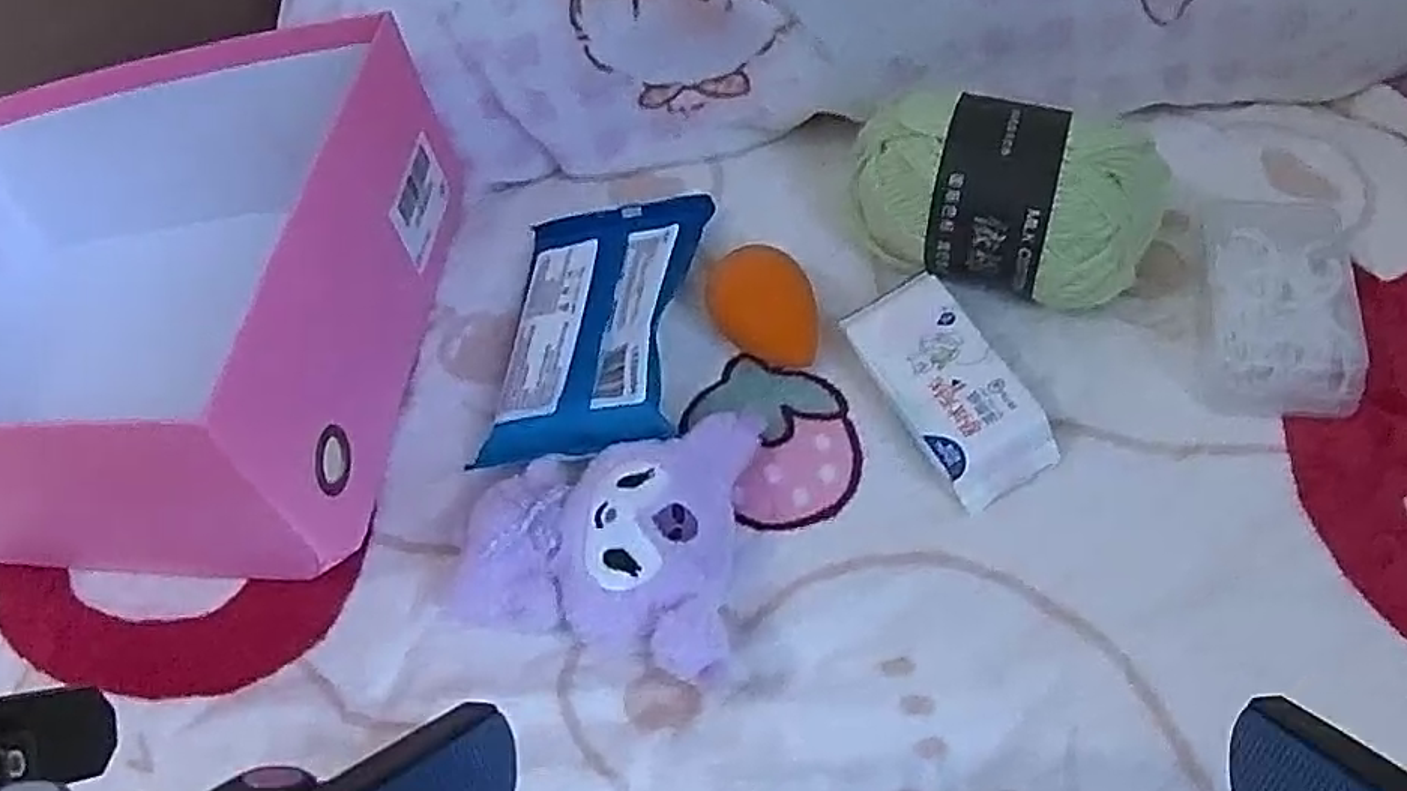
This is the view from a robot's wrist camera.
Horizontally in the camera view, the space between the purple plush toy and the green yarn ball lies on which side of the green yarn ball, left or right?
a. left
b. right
a
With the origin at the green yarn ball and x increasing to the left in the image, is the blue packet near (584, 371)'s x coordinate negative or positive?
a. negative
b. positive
b
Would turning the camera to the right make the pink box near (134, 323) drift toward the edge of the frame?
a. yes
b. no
a
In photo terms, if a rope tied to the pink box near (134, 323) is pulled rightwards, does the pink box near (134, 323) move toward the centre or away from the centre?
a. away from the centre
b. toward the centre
b
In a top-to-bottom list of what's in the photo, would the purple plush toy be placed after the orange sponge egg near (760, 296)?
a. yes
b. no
a
